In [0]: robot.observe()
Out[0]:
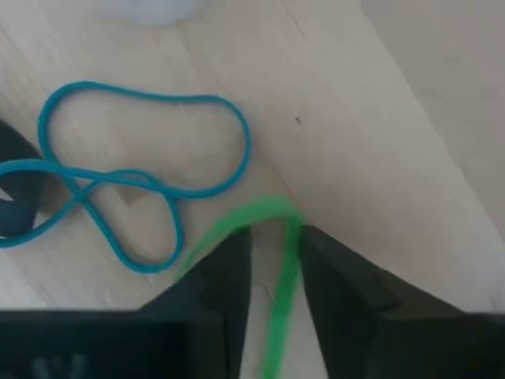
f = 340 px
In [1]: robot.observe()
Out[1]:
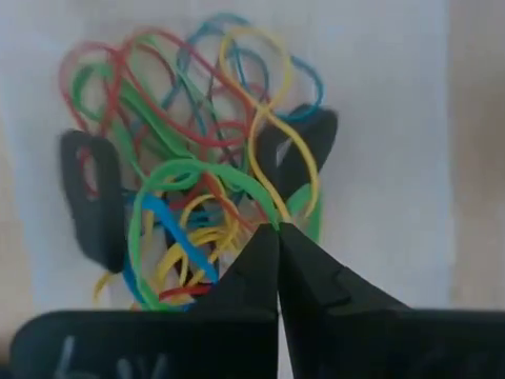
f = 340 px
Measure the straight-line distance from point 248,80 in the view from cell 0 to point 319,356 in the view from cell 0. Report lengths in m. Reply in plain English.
Best guess: 0.091 metres.

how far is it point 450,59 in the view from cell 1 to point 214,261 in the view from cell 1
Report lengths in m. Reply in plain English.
roughly 0.171 metres

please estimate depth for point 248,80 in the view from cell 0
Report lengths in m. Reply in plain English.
The depth is 0.102 metres.

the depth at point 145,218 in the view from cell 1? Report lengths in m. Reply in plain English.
Roughly 0.147 metres.

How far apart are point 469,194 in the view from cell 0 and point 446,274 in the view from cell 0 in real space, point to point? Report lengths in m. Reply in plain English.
It comes to 0.026 metres.

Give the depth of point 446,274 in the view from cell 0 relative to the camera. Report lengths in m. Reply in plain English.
Approximately 0.107 metres.

